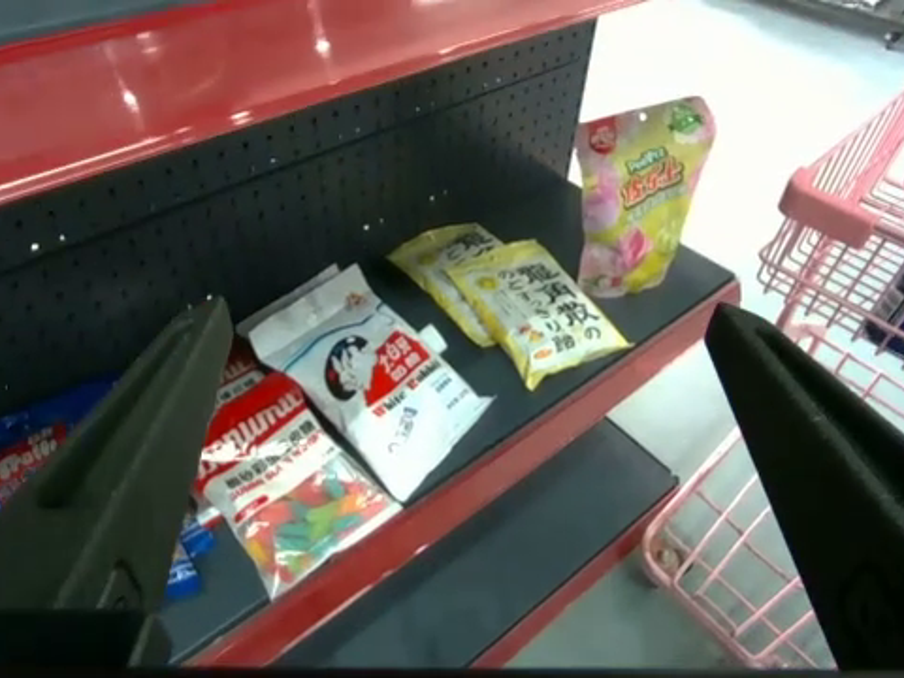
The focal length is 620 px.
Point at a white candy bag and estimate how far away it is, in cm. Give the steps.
Position in the image: (396, 398)
Opposite edges: (295, 301), (447, 453)
Apparent size = √((447 - 295)² + (453 - 301)²) = 215 px
Physical size ≈ 20.9 cm
Depth = focal length × physical size / apparent size = 620 × 20.9 / 215 = 60.3 cm
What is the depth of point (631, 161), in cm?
62.9
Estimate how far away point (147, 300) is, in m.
0.587
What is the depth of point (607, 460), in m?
0.995
